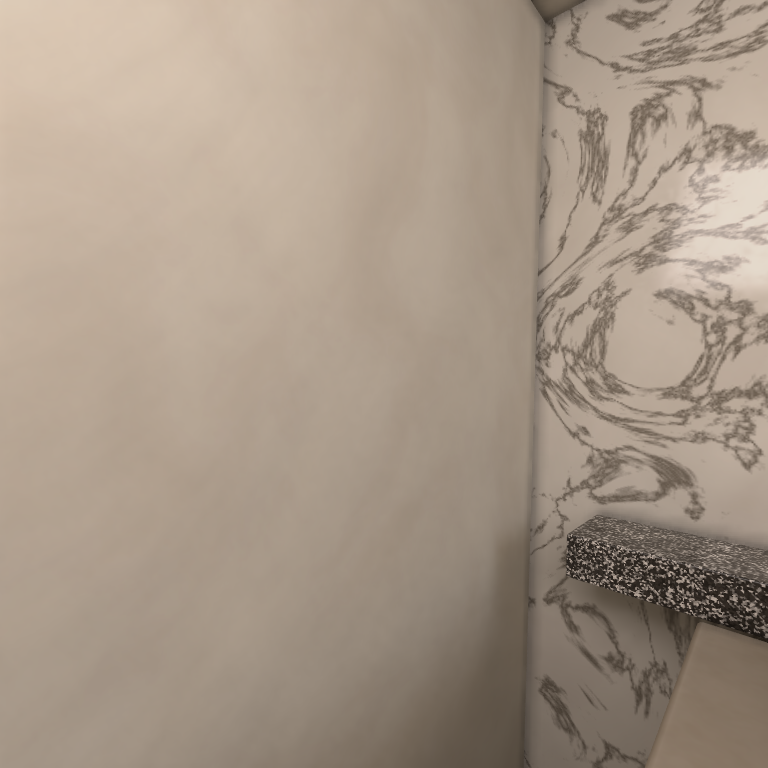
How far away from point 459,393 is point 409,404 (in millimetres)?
180

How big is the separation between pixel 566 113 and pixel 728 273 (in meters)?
0.628

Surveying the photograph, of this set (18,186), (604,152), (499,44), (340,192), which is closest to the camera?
(18,186)

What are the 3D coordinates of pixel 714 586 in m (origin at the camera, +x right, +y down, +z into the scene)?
(0.622, 0.381, 0.824)

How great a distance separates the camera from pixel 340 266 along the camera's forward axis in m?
0.717

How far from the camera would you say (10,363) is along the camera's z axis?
41.4 cm

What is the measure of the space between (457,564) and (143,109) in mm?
986

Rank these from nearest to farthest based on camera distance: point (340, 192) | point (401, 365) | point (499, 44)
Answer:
point (340, 192) → point (401, 365) → point (499, 44)

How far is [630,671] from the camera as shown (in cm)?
111.2

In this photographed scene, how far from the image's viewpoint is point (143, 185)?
1.625 feet

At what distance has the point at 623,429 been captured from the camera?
44.46 inches

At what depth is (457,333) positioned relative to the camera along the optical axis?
979mm

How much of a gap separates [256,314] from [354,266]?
211mm

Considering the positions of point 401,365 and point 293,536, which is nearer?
point 293,536

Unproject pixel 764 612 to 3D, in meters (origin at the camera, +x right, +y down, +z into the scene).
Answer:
(0.674, 0.405, 0.776)

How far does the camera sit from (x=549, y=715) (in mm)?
1249

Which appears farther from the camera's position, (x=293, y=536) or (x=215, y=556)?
(x=293, y=536)

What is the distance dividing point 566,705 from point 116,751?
3.901 ft

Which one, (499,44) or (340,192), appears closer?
(340,192)

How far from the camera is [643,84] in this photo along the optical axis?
1108 mm

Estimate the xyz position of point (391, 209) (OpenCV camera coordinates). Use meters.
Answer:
(0.014, -0.321, 0.806)

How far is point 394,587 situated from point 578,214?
1.069m

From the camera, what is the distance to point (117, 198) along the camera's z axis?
477 mm
